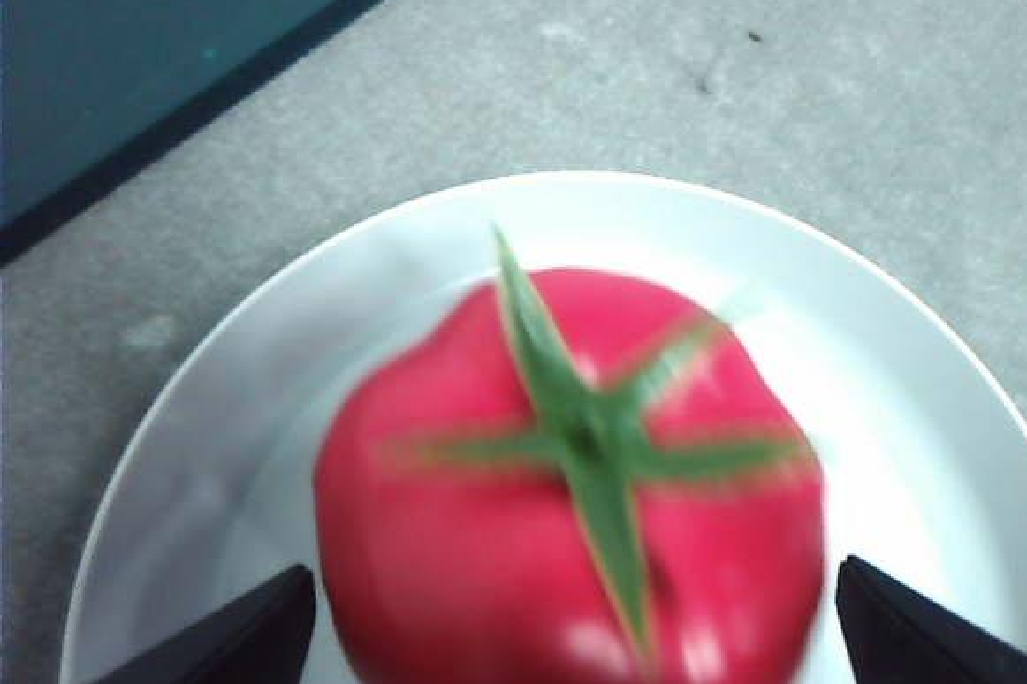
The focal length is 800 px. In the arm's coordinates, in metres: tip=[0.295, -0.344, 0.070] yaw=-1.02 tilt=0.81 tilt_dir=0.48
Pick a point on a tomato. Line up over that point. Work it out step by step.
Tomato: at (575, 531)
Spot straight below the gripper: (585, 582)
Gap right in the picture ≈ -0.003 m
Gap up in the picture ≈ 0.001 m
Picture right, in the arm's axes = (cos(yaw), sin(yaw)) = (cos(-1.02), sin(-1.02)) = (0.523, -0.852)
Picture up, in the arm's axes = (-sin(yaw), cos(yaw)) = (0.852, 0.523)
Move = gap right × picture right + gap up × picture up = -0.003 × (0.523, -0.852) + 0.001 × (0.852, 0.523) = (-0.001, 0.003) m
New position = tip + move = (0.295, -0.344) + (-0.001, 0.003) = (0.294, -0.341) m
Distance to move = √((-0.001)² + 0.003²) = 0.003 m
Lined up before the move (within 0.02 m)? 0.003 < 0.02, so yes
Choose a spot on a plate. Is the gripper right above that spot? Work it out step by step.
Plate: at (920, 372)
Spot straight below the gripper: (585, 582)
Gap right in the picture ≈ 0.077 m
Gap up in the picture ≈ 0.053 m
Picture right, in the arm's axes = (cos(yaw), sin(yaw)) = (cos(-1.02), sin(-1.02)) = (0.523, -0.852)
Picture up, in the arm's axes = (-sin(yaw), cos(yaw)) = (0.852, 0.523)
Move = gap right × picture right + gap up × picture up = 0.077 × (0.523, -0.852) + 0.053 × (0.852, 0.523) = (0.085, -0.038) m
New position = tip + move = (0.295, -0.344) + (0.085, -0.038) = (0.380, -0.382) m
Distance to move = √(0.085² + (-0.038)²) = 0.093 m
Lined up (within 0.02 m)? 0.093 ≥ 0.02, so no
